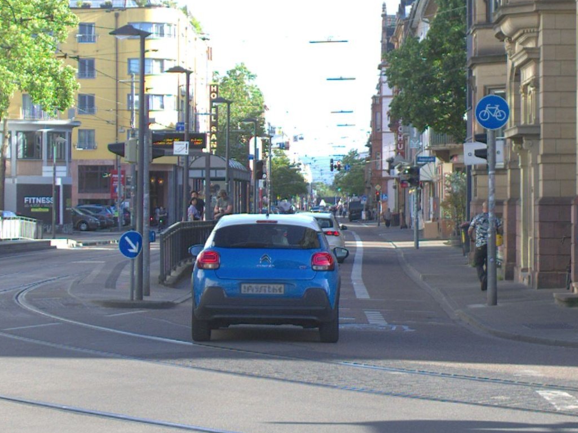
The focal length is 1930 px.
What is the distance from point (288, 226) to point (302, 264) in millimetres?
604

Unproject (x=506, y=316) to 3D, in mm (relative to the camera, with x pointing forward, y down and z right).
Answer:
(27247, 1398, 3062)

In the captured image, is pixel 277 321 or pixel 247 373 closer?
pixel 247 373

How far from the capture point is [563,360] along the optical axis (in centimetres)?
2057

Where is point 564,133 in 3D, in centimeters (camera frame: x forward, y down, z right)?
(3749, -161, 533)

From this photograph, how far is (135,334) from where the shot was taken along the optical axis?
2290cm

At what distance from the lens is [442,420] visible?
14.8 meters

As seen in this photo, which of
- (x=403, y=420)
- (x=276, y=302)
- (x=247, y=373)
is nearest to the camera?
(x=403, y=420)

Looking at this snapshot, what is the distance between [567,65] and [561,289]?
518cm

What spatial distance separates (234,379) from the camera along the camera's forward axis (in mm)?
18106

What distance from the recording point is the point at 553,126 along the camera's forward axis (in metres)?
38.0

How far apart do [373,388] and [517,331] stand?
27.0 feet

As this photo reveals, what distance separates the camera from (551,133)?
3805cm

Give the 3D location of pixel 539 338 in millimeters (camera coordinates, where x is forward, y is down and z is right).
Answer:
(23893, 1496, 3106)

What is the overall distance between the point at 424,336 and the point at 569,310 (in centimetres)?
506

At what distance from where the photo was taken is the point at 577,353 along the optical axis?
2176 centimetres

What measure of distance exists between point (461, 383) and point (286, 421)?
3.26 m

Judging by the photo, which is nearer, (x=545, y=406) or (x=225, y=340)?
(x=545, y=406)

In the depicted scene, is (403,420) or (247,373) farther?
(247,373)

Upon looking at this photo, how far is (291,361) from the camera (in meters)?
19.4

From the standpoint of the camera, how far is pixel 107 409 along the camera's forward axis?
15.5 metres

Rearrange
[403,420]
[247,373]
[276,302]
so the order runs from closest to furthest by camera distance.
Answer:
[403,420] < [247,373] < [276,302]

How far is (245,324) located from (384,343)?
1632mm
